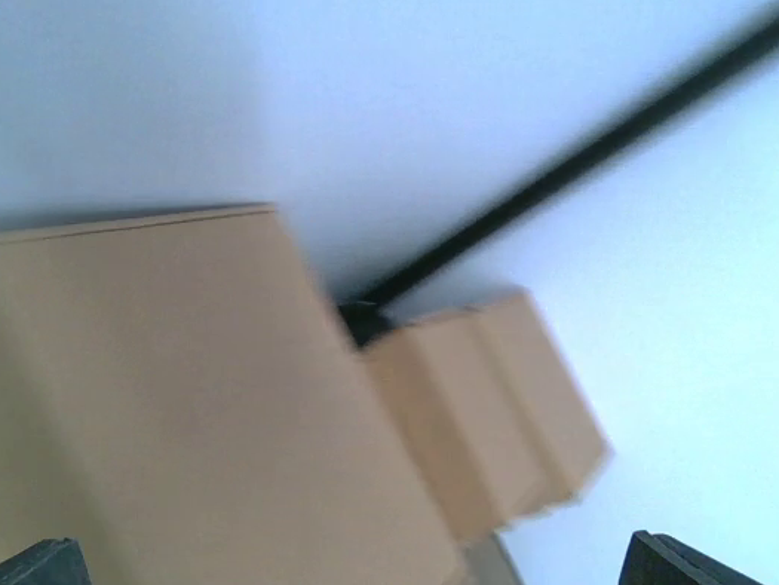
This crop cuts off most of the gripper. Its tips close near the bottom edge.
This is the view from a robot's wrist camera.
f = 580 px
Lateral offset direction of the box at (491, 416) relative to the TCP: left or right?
I'm going with right.
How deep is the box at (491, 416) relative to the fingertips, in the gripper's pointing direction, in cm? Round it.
That'd be 36 cm.
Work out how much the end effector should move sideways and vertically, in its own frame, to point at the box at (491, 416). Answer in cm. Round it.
You'd move 12 cm right and 18 cm down.
